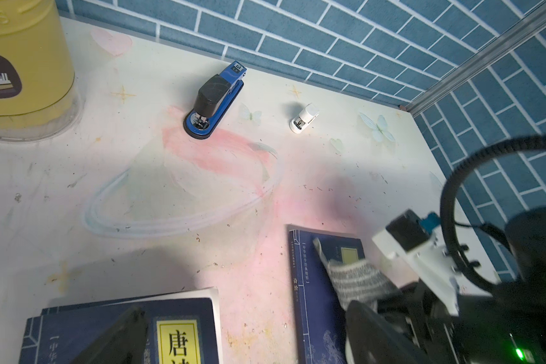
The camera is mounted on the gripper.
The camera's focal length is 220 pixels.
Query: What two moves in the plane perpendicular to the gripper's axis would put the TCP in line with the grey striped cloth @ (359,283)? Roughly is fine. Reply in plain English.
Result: The alignment correction needed for the grey striped cloth @ (359,283) in the tool frame is 5 inches right and 5 inches down.
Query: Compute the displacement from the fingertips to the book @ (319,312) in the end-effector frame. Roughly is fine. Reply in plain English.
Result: 3 inches right, 6 inches down and 4 inches forward to reach the book @ (319,312).
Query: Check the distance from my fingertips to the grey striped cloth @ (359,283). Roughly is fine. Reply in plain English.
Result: 9 inches from the fingertips.
